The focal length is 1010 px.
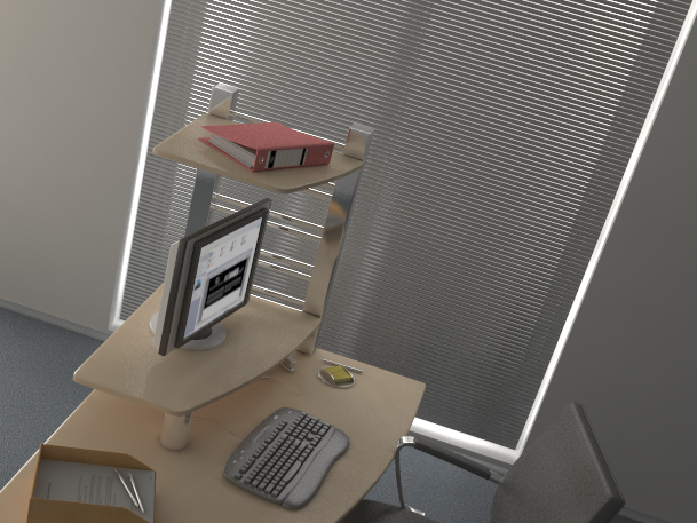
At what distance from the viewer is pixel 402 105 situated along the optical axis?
417cm

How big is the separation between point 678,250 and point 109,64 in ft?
8.02

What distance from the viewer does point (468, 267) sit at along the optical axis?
4349mm

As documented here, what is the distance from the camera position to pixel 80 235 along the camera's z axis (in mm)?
4601

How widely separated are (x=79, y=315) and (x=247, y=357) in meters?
1.86

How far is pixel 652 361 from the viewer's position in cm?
426

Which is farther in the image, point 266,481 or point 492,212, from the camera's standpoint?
point 492,212

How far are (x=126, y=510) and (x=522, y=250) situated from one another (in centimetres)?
233

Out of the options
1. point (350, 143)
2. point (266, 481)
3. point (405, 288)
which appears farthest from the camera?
point (405, 288)

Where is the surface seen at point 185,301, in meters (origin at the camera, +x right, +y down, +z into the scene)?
(-0.47, 0.12, 2.92)

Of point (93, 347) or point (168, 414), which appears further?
point (93, 347)

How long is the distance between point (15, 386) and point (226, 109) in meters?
1.70

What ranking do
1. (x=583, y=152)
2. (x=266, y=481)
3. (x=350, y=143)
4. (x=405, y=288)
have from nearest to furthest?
(x=266, y=481) → (x=350, y=143) → (x=583, y=152) → (x=405, y=288)

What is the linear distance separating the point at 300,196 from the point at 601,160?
4.10ft

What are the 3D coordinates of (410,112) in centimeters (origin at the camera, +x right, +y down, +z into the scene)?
(25, -60, 417)

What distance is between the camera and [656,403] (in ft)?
14.2

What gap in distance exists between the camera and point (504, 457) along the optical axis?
4.60 metres

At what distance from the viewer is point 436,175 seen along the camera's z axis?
4240mm

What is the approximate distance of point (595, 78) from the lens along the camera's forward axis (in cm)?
399

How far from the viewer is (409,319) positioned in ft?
14.7

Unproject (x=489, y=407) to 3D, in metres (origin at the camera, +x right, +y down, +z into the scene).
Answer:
(0.63, 0.66, 4.56)

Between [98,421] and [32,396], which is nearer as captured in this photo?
[98,421]

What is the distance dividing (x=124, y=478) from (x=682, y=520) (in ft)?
9.36
